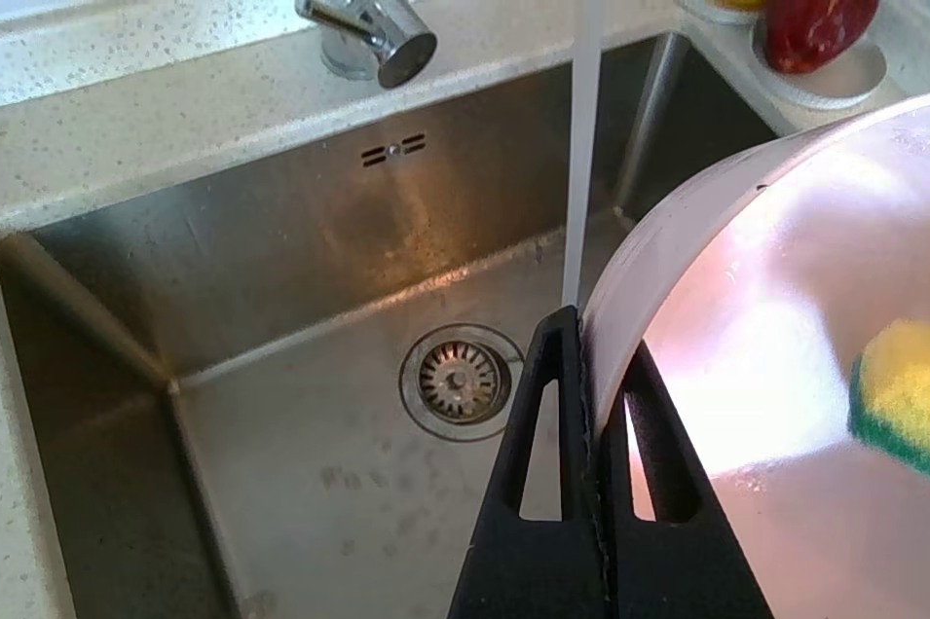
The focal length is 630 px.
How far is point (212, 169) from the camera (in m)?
0.400
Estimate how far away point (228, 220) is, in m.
0.436
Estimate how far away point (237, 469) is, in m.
0.519
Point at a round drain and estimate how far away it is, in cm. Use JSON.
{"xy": [463, 361], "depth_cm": 57.8}
